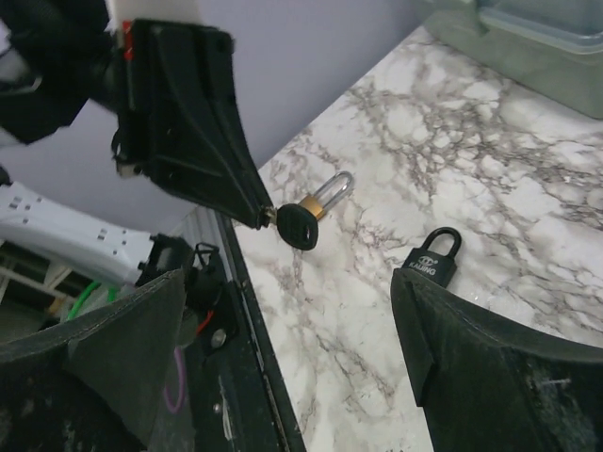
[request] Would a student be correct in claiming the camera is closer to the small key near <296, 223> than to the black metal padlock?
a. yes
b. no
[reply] a
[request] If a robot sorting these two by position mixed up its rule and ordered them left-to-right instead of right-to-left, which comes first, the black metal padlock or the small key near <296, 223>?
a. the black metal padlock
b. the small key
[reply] b
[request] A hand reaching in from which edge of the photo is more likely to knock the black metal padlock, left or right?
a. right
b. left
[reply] a
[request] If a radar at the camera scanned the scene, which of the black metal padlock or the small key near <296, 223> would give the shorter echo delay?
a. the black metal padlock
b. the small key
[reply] b
